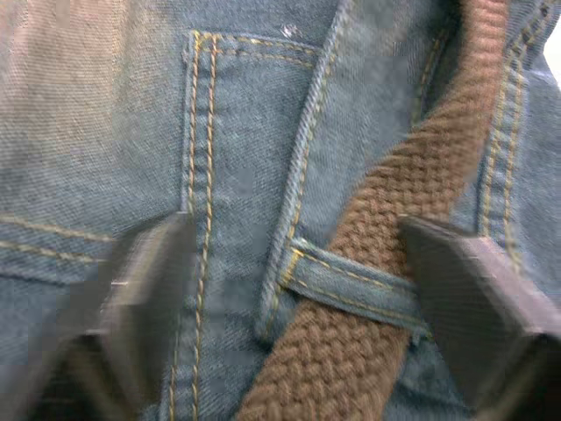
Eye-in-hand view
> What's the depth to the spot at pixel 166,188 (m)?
Roughly 0.103 meters from the viewpoint.
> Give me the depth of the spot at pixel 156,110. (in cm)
Estimated at 10.8 centimeters.
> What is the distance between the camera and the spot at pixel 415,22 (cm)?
12.1 centimeters, roughly.
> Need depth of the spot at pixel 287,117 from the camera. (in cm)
About 11.4 centimeters.
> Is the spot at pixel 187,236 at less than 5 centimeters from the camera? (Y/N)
N
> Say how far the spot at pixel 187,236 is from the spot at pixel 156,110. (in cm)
Looks like 4.3 centimeters.
